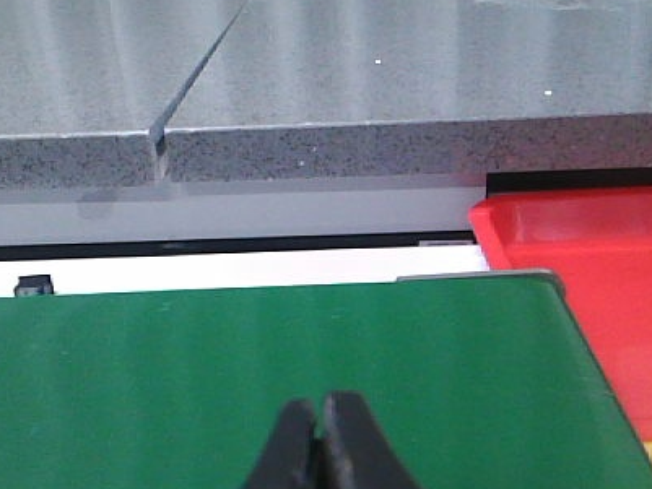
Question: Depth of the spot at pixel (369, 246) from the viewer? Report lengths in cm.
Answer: Roughly 58.0 cm.

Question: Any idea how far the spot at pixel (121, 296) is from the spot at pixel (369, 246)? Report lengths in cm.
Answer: Roughly 23.8 cm.

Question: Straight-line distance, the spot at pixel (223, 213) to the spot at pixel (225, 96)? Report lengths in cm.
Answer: Roughly 9.1 cm.

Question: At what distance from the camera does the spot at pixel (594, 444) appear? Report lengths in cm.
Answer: Roughly 28.0 cm.

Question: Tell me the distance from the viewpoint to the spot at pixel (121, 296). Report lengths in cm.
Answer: Roughly 38.2 cm.

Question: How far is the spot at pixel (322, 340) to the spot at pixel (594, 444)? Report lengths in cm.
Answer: Roughly 11.6 cm.

